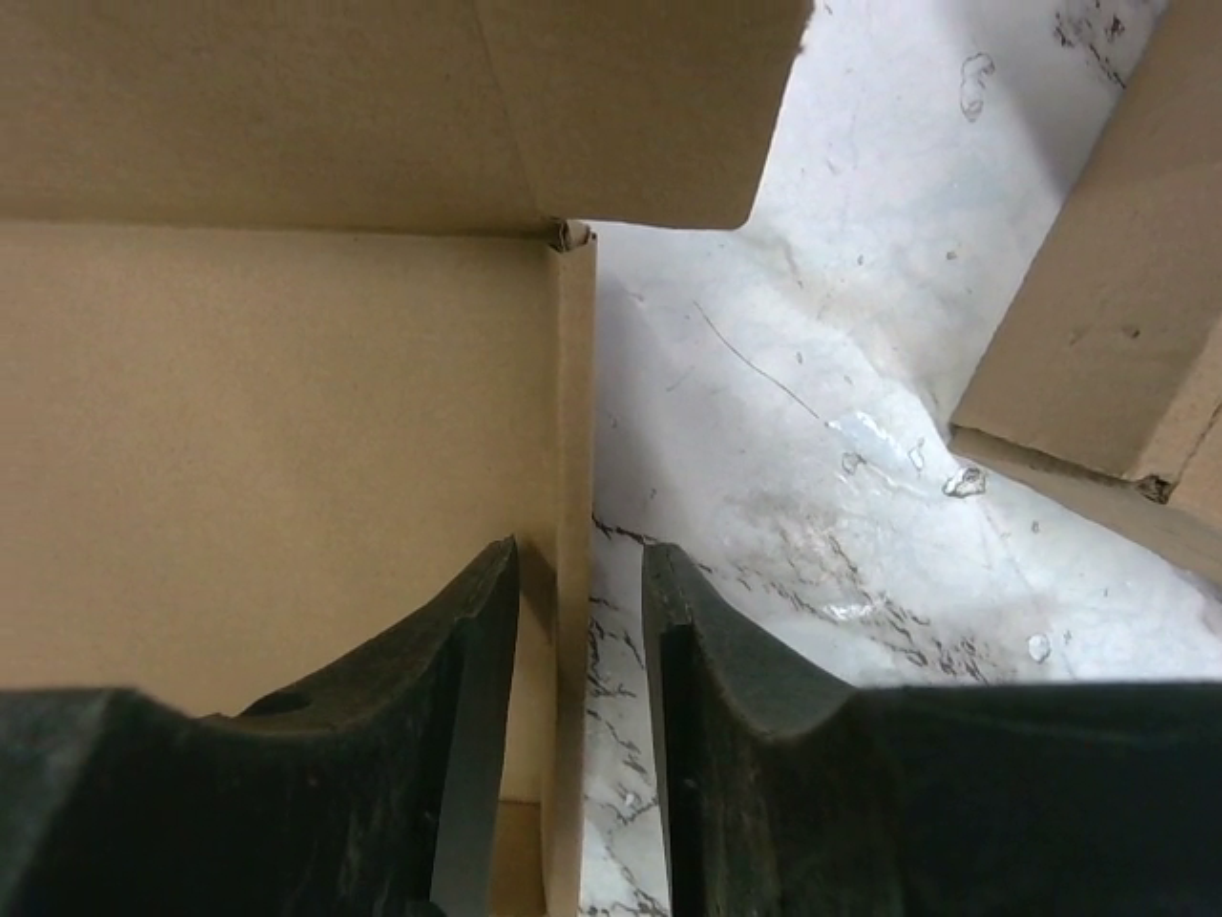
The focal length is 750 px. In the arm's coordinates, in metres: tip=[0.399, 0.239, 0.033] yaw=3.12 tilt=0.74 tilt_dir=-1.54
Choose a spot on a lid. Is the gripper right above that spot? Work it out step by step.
Lid: at (409, 115)
Spot straight below the gripper: (580, 554)
Error right in the picture ≈ -0.013 m
Error up in the picture ≈ 0.066 m
Picture right, in the arm's axes = (cos(yaw), sin(yaw)) = (cos(3.12), sin(3.12)) = (-1.000, 0.022)
Picture up, in the arm's axes = (-sin(yaw), cos(yaw)) = (-0.022, -1.000)
Move = error right × picture right + error up × picture up = -0.013 × (-1.000, 0.022) + 0.066 × (-0.022, -1.000) = (0.012, -0.066) m
Goal = tip + move = (0.399, 0.239) + (0.012, -0.066) = (0.411, 0.173) m
Distance to move = √(0.012² + (-0.066)²) = 0.067 m
Lined up (within 0.02 m)? 0.067 ≥ 0.02, so no
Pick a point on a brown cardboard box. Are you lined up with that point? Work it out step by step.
Brown cardboard box: at (298, 276)
Spot straight below the gripper: (580, 554)
Error right in the picture ≈ -0.053 m
Error up in the picture ≈ 0.055 m
Picture right, in the arm's axes = (cos(yaw), sin(yaw)) = (cos(3.12), sin(3.12)) = (-1.000, 0.022)
Picture up, in the arm's axes = (-sin(yaw), cos(yaw)) = (-0.022, -1.000)
Move = error right × picture right + error up × picture up = -0.053 × (-1.000, 0.022) + 0.055 × (-0.022, -1.000) = (0.052, -0.056) m
Goal = tip + move = (0.399, 0.239) + (0.052, -0.056) = (0.451, 0.183) m
Distance to move = √(0.052² + (-0.056)²) = 0.076 m
Lined up (within 0.02 m)? 0.076 ≥ 0.02, so no
